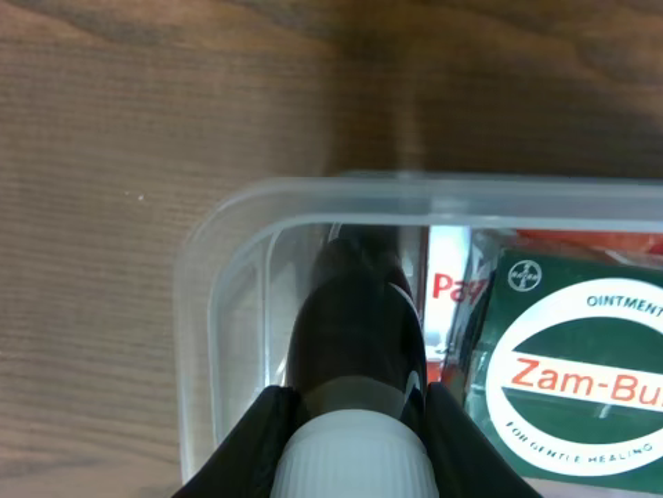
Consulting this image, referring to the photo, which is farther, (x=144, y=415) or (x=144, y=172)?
(x=144, y=415)

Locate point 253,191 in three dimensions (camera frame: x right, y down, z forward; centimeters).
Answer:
(-2.9, -2.1, 16.9)

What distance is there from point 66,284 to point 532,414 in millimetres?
181

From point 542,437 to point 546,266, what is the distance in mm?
54

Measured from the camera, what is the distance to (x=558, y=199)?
15.9 centimetres

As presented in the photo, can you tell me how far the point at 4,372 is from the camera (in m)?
0.200

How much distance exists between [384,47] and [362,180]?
0.150ft

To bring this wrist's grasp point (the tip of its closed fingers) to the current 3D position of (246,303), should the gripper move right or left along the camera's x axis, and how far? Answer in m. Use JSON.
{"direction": "left", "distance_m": 0.035}

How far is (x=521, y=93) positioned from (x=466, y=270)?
2.53 inches

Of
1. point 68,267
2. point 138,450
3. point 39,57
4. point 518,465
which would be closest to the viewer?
point 518,465

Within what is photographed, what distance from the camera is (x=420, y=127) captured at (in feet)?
0.521

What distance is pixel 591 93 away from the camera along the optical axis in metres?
0.152

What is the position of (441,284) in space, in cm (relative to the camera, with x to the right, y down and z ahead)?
(3.9, 1.2, 15.6)

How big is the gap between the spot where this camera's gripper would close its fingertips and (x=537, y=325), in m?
0.068

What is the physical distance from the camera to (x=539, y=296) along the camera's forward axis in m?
0.127

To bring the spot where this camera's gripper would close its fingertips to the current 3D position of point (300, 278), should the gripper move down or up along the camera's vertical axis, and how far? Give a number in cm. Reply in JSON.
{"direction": "up", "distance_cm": 2.2}

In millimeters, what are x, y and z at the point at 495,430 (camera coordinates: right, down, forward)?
(51, 56, 136)

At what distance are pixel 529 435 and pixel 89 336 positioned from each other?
0.175 metres

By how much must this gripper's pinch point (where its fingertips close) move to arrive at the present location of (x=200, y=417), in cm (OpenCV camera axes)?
(-6.0, 4.1, 10.5)

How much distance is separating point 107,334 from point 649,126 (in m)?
0.225

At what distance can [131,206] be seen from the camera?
175 mm

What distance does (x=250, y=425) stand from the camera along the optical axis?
75 mm

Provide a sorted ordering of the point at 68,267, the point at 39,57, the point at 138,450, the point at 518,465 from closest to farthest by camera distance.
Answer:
1. the point at 518,465
2. the point at 39,57
3. the point at 68,267
4. the point at 138,450

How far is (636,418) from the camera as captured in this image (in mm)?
131

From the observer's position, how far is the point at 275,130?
0.163 m

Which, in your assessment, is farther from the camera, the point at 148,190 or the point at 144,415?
the point at 144,415

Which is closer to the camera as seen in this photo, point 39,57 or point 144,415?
point 39,57
